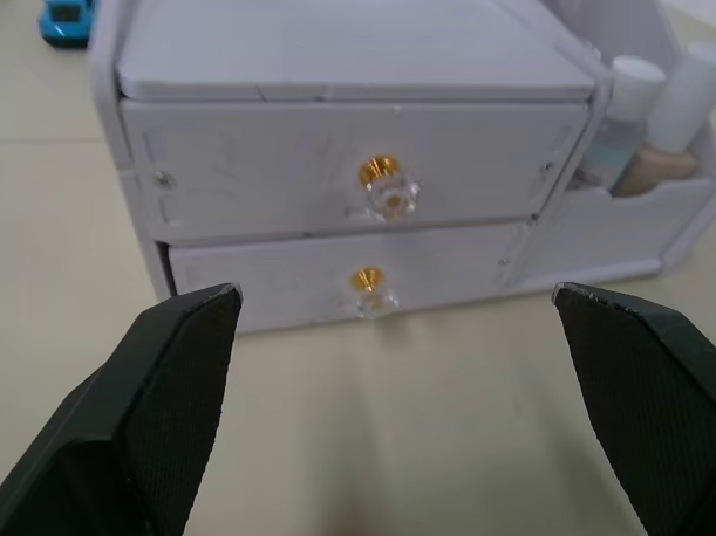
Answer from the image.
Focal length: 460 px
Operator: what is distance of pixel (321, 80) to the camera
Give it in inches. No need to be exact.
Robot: 5in.
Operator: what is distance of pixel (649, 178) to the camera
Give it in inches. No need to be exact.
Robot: 9in.
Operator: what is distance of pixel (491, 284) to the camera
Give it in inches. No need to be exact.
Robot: 9in.
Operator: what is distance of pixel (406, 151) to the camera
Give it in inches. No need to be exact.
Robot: 6in.
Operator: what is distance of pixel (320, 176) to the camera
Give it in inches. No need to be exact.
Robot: 6in.
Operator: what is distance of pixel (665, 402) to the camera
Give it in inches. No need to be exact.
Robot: 3in.
